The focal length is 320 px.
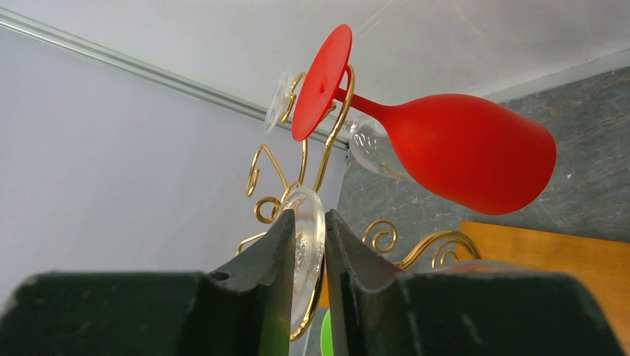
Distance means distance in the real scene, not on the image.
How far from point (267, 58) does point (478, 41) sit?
0.356m

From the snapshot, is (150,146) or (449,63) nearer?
(449,63)

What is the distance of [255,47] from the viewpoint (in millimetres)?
571

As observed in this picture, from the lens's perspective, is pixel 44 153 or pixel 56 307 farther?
pixel 44 153

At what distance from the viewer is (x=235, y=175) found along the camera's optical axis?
84.2 centimetres

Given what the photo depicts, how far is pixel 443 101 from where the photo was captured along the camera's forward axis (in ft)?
0.698

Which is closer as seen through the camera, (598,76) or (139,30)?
(598,76)

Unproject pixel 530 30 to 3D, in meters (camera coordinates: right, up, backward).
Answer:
(0.260, 0.179, -0.381)

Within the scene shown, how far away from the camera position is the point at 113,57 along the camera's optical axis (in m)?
0.721

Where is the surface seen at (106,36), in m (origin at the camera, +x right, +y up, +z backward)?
(-0.432, 0.298, -0.665)

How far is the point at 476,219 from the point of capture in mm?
469

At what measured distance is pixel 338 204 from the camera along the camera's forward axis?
0.875 metres

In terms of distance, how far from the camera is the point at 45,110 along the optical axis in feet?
2.241

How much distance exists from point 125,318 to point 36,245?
0.858 meters

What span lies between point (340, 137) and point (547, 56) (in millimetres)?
588

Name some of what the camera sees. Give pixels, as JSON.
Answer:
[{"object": "red wine glass", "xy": [469, 153]}]

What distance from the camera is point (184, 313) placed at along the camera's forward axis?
0.032 metres

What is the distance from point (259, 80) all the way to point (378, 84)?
0.265 metres
